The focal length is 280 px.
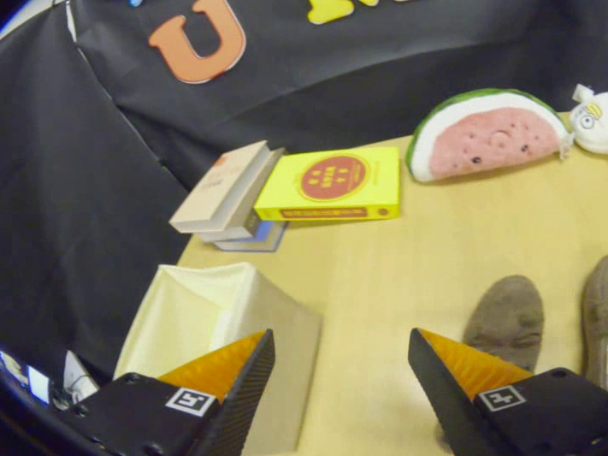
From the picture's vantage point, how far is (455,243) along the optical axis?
353 millimetres

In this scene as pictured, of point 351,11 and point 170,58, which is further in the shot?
point 170,58

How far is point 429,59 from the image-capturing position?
495 mm

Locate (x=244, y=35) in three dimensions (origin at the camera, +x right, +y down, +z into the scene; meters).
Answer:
(-0.196, -0.594, 0.563)

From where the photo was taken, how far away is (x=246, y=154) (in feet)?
2.148

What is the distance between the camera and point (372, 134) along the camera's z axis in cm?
71.7

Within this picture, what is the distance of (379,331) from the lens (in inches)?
12.59

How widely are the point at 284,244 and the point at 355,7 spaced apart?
2.146ft

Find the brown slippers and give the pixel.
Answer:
(516, 316)

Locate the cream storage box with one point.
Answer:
(221, 327)

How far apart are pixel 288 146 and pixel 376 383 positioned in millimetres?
762

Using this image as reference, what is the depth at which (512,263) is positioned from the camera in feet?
0.932

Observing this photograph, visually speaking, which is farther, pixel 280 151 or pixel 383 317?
pixel 280 151

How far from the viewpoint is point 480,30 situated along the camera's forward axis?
0.375 m

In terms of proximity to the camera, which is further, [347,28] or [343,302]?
[347,28]

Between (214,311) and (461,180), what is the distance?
49.8cm

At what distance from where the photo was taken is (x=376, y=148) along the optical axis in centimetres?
52.6

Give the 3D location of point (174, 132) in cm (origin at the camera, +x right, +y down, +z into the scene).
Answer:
(-49.6, -38.8, 87.9)

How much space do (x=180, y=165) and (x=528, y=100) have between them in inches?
44.01
